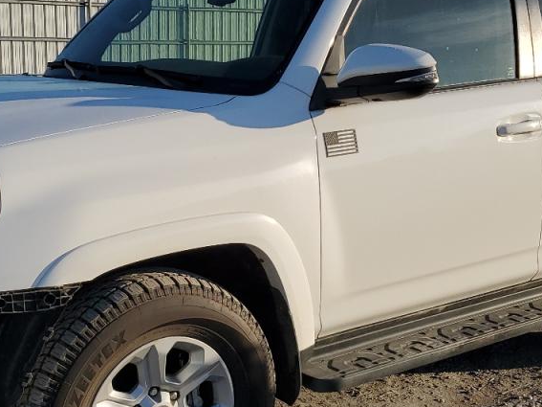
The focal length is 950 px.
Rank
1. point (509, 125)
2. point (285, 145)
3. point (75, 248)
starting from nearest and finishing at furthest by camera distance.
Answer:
point (75, 248), point (285, 145), point (509, 125)

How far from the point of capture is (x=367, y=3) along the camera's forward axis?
3.74 metres

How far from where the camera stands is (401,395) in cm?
448

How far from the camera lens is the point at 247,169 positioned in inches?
125

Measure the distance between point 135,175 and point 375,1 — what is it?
1.37 m

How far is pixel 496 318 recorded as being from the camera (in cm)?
411

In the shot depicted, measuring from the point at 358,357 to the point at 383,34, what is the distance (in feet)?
4.14

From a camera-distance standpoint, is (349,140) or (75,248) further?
(349,140)

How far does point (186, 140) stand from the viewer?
10.2 feet

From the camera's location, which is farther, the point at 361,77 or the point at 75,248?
the point at 361,77

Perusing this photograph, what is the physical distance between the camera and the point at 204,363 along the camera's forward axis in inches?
123

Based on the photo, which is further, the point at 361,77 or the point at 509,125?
the point at 509,125

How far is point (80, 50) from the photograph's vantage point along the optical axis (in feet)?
14.4

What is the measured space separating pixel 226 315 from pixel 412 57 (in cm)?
110

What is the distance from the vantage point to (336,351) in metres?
3.57

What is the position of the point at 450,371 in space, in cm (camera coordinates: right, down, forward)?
(91, 85, 482)

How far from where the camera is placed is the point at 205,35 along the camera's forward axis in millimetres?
4142

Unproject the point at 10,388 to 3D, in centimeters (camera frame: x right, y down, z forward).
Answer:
(-77, 55, 280)

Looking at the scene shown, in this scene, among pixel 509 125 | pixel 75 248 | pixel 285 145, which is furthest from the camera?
pixel 509 125

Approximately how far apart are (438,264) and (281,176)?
0.92 m

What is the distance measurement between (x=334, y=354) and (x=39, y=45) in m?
22.4

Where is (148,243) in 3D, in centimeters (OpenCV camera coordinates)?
(-38, 12, 293)

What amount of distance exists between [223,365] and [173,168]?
2.23 ft
